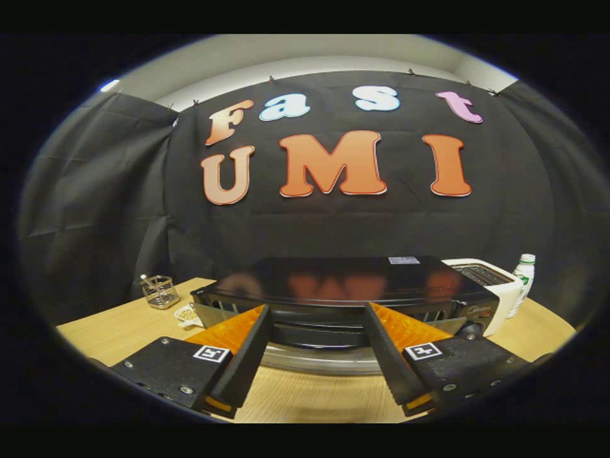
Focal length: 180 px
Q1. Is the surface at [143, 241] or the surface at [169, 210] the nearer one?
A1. the surface at [143, 241]

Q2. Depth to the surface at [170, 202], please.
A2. 0.727 metres

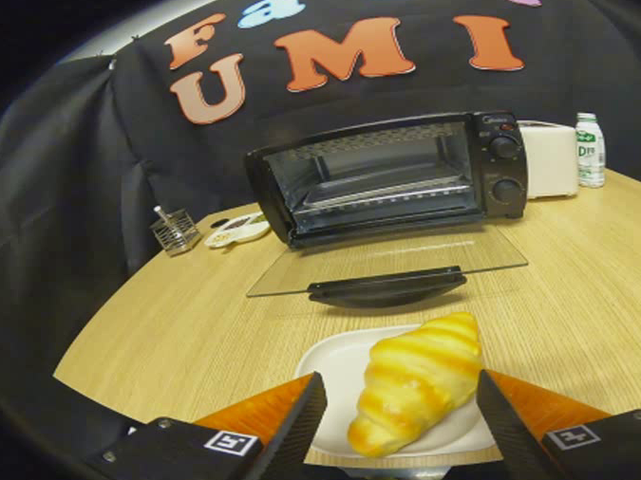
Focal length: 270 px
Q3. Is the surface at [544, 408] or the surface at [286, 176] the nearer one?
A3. the surface at [544, 408]

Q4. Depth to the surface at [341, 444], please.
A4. 0.161 metres

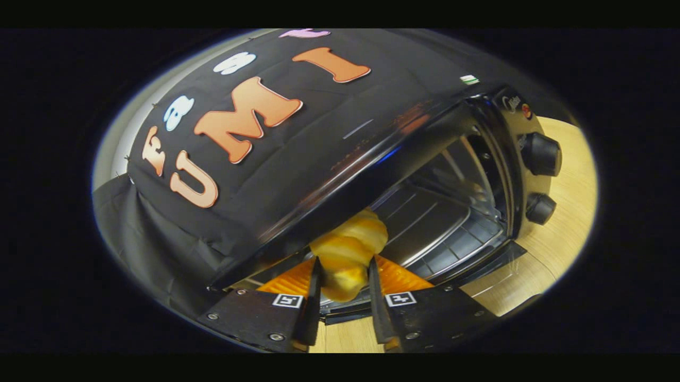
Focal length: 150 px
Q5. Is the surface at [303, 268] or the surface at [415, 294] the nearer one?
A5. the surface at [415, 294]

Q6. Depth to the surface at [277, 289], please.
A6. 0.088 metres

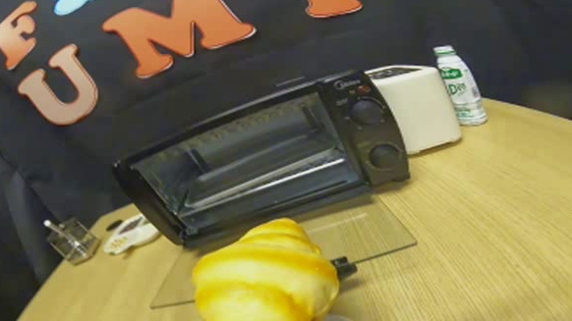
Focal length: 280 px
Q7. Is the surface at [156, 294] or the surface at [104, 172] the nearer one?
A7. the surface at [156, 294]

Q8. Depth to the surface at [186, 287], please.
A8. 0.331 metres

